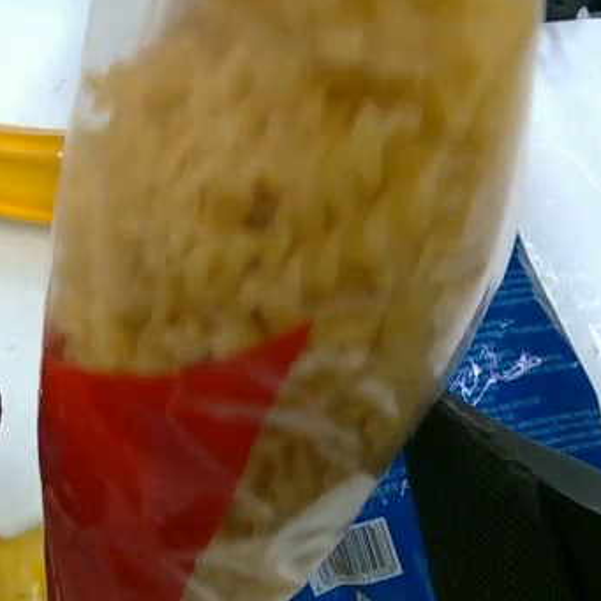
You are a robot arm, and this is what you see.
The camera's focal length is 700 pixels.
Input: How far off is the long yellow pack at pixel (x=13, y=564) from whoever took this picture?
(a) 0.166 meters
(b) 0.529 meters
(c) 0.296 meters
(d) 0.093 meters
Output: (c) 0.296 meters
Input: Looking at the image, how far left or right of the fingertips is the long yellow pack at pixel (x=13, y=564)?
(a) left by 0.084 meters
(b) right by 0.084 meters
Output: (a) left by 0.084 meters
